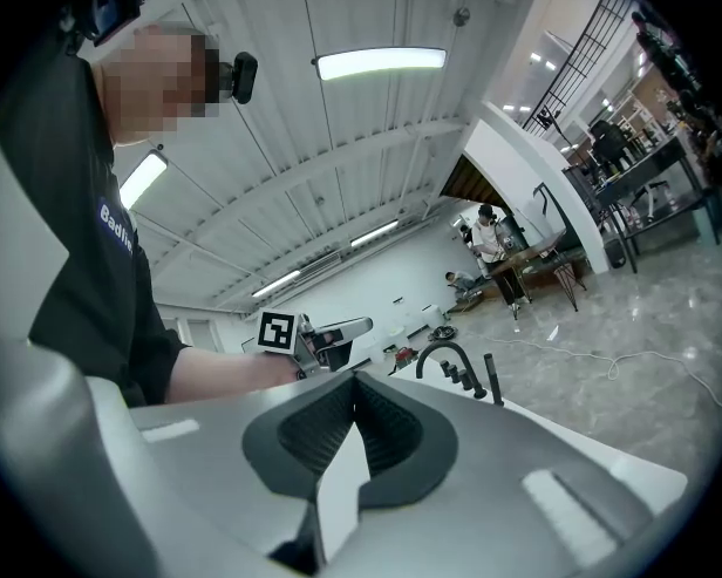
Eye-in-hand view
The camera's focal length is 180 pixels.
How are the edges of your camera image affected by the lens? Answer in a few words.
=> Curved fisheye distortion with dark corners.
the depth at the faucet @ 463,361? Answer in m. Answer in JSON.
=> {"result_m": 0.62}
I need the actual distance from point 324,262 to the faucet @ 463,361, not the on-screen one. Answer in m. Answer in JSON.
=> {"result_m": 3.85}
Between point 315,313 and point 195,291, which is nearer the lens? Answer in JSON.
=> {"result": "point 195,291"}
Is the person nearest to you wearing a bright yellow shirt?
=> No, the nearest person is wearing a dark shirt.
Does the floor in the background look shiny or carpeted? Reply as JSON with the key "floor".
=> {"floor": "shiny"}
